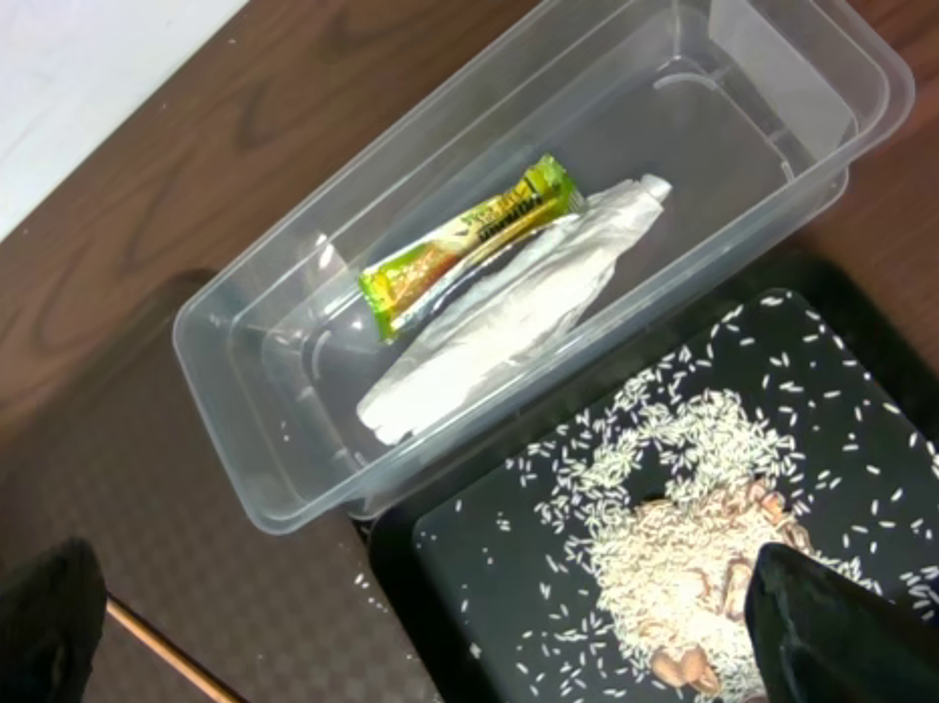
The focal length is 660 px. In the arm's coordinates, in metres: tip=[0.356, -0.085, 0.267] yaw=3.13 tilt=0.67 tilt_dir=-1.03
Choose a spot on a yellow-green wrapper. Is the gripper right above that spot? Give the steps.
Yellow-green wrapper: pixel (514, 212)
Going straight down, the gripper lands at: (617, 486)
Error right in the image: about -0.048 m
Error up in the image: about 0.147 m
Image right, in the arm's axes = (cos(yaw), sin(yaw)) = (cos(3.13), sin(3.13)) = (-1.000, 0.012)
Image up, in the arm's axes = (-sin(yaw), cos(yaw)) = (-0.012, -1.000)
Move = error right * image right + error up * image up = -0.048 * (-1.000, 0.012) + 0.147 * (-0.012, -1.000) = (0.046, -0.148) m
Target = tip + move = (0.356, -0.085) + (0.046, -0.148) = (0.402, -0.233) m
Distance to move = sqrt(0.046^2 + (-0.148)^2) = 0.155 m
Lined up (within 0.02 m)? 0.155 >= 0.02, so no
